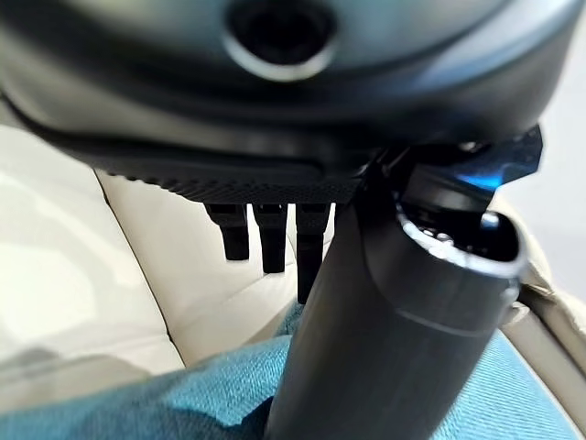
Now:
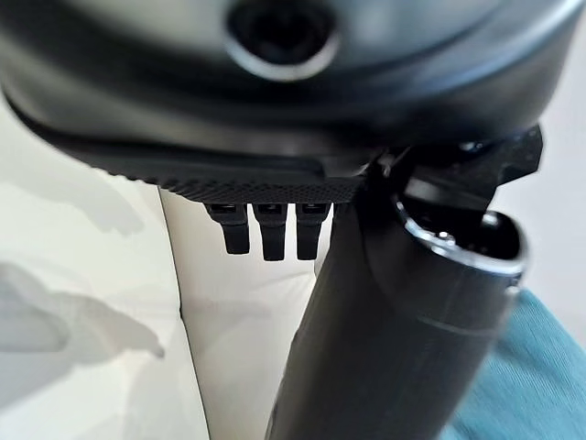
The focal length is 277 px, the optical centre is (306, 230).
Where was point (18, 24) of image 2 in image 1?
on the gripper
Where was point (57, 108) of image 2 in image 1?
on the gripper
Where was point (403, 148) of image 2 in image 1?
on the gripper
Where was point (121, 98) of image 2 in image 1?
on the gripper
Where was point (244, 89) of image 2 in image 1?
on the gripper
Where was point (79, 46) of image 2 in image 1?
on the gripper
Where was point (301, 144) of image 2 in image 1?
on the gripper
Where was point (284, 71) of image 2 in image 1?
moved
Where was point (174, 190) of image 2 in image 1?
on the gripper
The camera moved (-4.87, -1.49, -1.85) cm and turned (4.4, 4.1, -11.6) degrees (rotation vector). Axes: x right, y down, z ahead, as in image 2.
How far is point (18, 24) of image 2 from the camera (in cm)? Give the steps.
Match in image 1: it moves with the camera, so can't triangulate
Estimated depth ≈ 4.5 cm
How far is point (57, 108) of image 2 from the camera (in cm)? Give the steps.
Match in image 1: it moves with the camera, so can't triangulate
Estimated depth ≈ 5.4 cm
